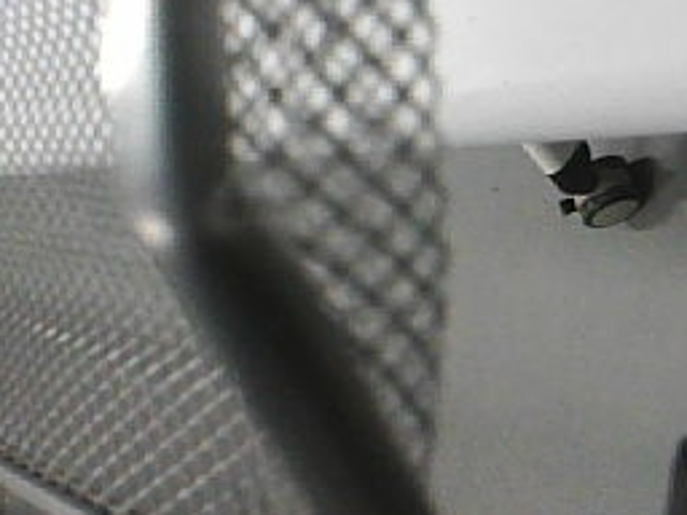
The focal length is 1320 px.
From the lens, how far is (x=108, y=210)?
21.3cm

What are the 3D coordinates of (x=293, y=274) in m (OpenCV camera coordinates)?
(-0.002, 0.001, 0.059)

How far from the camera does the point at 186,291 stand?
0.188ft

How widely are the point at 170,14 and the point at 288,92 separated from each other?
0.248 feet

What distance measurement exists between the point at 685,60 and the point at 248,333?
16.3 cm

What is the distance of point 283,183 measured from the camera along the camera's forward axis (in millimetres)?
117

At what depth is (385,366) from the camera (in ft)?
0.28

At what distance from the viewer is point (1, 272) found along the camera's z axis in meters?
0.23

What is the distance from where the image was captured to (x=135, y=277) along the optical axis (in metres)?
0.20

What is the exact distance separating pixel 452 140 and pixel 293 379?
0.20 m

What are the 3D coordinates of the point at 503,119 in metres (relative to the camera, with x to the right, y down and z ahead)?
(0.030, -0.026, 0.246)

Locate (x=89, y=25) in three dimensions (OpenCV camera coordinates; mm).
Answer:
(-46, -42, 237)

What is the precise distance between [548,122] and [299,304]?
0.18 m

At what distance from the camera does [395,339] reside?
10.9 cm

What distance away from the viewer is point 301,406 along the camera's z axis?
6.2 centimetres

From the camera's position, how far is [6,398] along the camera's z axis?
203 mm
